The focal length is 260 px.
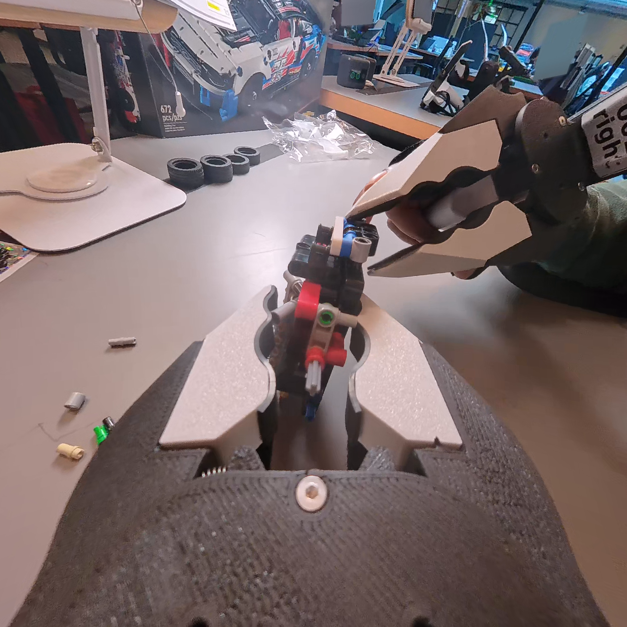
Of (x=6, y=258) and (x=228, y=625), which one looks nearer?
(x=228, y=625)

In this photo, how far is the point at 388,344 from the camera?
9.4cm

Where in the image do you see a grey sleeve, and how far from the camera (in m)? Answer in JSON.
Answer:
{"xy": [75, 400], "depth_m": 0.157}

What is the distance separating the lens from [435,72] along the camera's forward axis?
440.1cm

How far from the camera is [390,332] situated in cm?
9.9

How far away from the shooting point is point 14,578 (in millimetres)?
114

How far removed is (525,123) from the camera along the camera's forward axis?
147 millimetres

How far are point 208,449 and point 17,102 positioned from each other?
7.106 feet

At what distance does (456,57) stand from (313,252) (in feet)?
2.78

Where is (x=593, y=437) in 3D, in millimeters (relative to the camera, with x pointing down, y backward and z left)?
(98, -207, -220)

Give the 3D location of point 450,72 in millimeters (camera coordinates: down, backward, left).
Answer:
(-607, -664, -346)

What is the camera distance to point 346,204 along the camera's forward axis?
0.40 metres

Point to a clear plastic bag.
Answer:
(319, 139)

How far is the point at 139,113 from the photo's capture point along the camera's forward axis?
0.43 meters

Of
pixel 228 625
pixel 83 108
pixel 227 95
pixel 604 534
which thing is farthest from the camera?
pixel 83 108

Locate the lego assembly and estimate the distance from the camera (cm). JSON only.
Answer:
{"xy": [325, 295], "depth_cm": 10.9}

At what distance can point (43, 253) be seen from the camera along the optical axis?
0.24 m

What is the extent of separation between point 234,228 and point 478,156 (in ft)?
0.82

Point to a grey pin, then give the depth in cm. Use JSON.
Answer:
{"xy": [122, 341], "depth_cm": 18.9}

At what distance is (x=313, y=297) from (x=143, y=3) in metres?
0.37

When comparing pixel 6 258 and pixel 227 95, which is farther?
pixel 227 95
